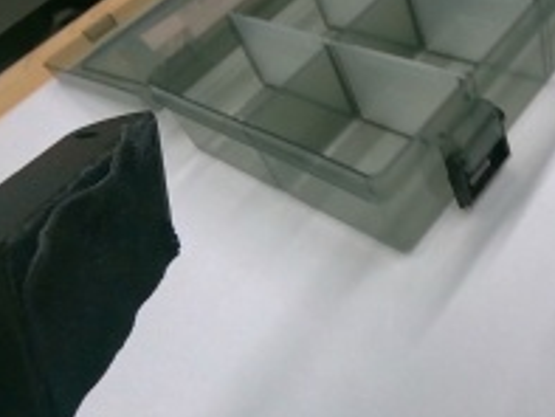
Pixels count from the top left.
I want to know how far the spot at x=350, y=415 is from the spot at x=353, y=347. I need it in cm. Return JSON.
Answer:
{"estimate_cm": 2.1}
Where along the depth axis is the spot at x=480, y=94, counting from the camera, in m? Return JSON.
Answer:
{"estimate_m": 0.191}
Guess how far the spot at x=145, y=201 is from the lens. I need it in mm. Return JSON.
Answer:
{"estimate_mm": 95}
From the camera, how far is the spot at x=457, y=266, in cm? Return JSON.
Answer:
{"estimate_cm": 19.4}
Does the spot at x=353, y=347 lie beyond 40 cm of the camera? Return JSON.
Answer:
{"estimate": false}
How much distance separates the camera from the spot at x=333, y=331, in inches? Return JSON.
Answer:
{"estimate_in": 7.8}
